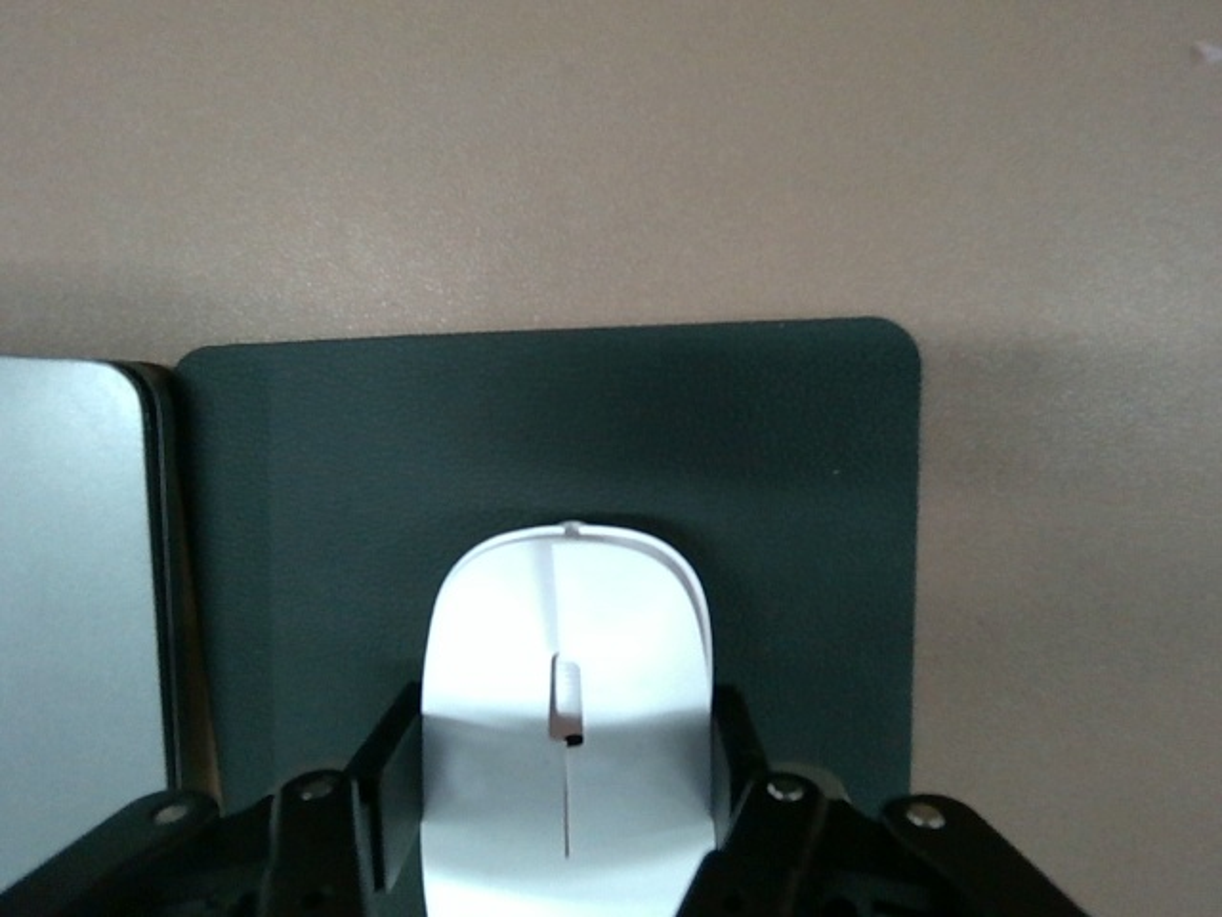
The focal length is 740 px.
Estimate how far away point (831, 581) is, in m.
0.163
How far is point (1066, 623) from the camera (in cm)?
16.4
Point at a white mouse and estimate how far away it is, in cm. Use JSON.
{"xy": [566, 698], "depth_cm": 13.4}
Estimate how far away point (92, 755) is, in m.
0.161
